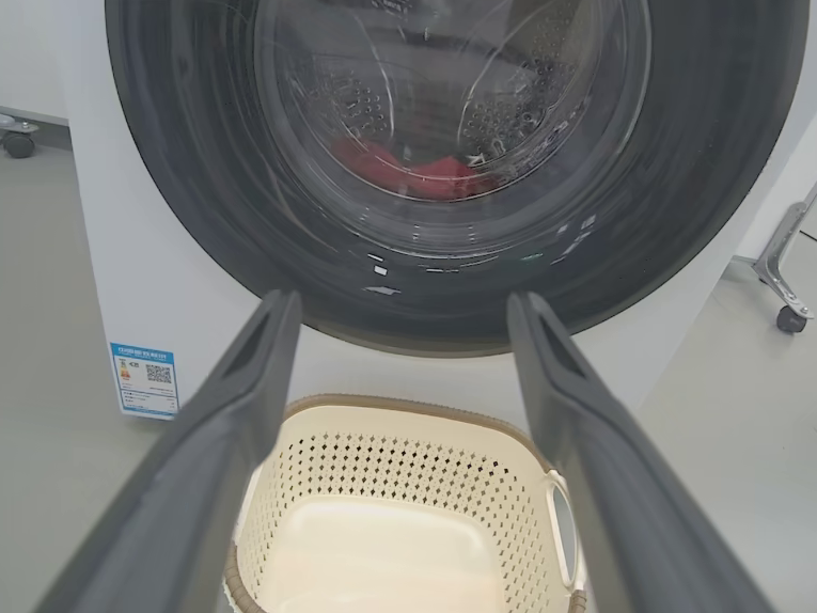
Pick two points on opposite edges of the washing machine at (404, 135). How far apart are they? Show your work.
Real size: about 55.2 cm
Opposite edges: (73, 135), (798, 135)
Apparent size = 798 - 73 = 725 px
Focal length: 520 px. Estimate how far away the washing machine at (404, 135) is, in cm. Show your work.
Distance = focal length * real size / apparent size = 520 * 55.2 / 725 = 39.6 cm
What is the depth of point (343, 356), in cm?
50.4
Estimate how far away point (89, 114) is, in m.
0.376
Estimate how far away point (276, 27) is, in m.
0.373
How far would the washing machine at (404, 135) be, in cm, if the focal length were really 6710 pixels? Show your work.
Distance = focal length * real size / apparent size = 6710 * 55.2 / 725 = 510.9 cm
